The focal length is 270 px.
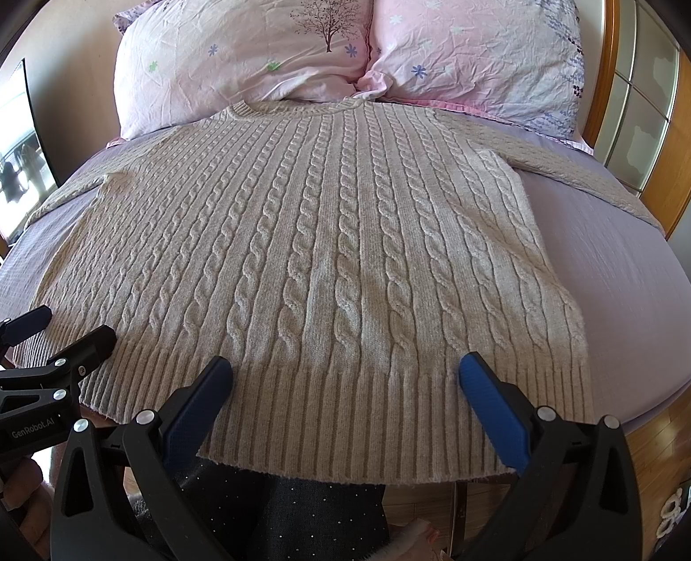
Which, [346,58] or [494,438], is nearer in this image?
[494,438]

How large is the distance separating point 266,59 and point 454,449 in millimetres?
506

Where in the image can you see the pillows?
[241,50]

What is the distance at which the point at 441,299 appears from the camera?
0.13 metres

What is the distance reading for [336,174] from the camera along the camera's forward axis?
0.21 meters

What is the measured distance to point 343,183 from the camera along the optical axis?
0.665 feet

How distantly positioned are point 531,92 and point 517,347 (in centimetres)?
47.2

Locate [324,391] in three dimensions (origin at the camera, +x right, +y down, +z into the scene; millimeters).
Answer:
(-9, 45, 105)

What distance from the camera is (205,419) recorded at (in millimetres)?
78

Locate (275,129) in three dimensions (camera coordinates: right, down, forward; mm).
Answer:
(-88, -191, 299)

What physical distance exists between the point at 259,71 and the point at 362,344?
1.447 feet

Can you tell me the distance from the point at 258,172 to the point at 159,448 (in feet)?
0.72

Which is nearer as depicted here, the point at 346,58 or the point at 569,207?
the point at 569,207

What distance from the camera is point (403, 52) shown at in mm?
316

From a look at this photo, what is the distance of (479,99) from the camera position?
1.179 feet

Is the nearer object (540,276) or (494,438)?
(494,438)

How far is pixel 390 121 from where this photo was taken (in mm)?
306

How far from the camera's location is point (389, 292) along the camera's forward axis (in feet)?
0.45
